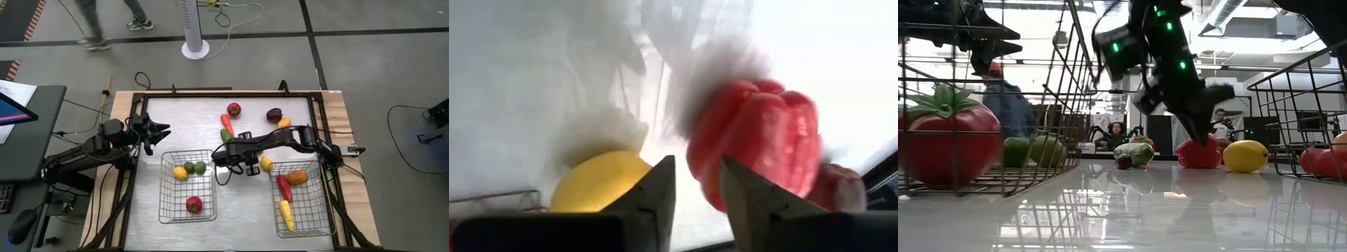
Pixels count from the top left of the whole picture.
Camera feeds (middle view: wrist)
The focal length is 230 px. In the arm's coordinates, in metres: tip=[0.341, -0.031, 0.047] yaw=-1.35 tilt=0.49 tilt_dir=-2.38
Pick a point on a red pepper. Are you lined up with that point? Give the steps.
Red pepper: pixel (757, 140)
Going straight down, the gripper lands at: (667, 97)
Gap right in the image ≈ 0.038 m
Gap up in the image ≈ -0.001 m
Image right, in the arm's axes = (cos(yaw), sin(yaw)) = (cos(-1.35), sin(-1.35)) = (0.219, -0.976)
Image up, in the arm's axes = (-sin(yaw), cos(yaw)) = (0.976, 0.219)
Move = gap right × image right + gap up × image up = 0.038 × (0.219, -0.976) + (-0.001) × (0.976, 0.219) = (0.007, -0.037) m
Target = tip + move = (0.341, -0.031) + (0.007, -0.037) = (0.348, -0.068) m
Distance to move = √(0.007² + (-0.037)²) = 0.038 m
Lined up (within 0.02 m)? 0.038 ≥ 0.02, so no
